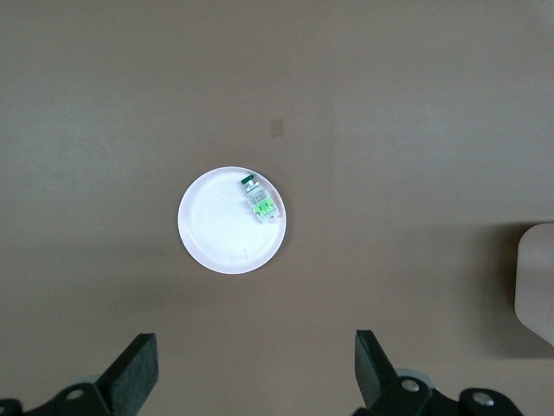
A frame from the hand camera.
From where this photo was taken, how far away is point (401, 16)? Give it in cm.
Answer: 56.6 cm.
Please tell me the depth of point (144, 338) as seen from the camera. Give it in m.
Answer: 0.144 m.
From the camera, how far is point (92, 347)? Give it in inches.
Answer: 23.9 in.
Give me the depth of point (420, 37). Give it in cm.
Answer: 57.0 cm.
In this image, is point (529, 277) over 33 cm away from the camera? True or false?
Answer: True.
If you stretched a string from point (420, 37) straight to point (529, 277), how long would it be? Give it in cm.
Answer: 44.7 cm.
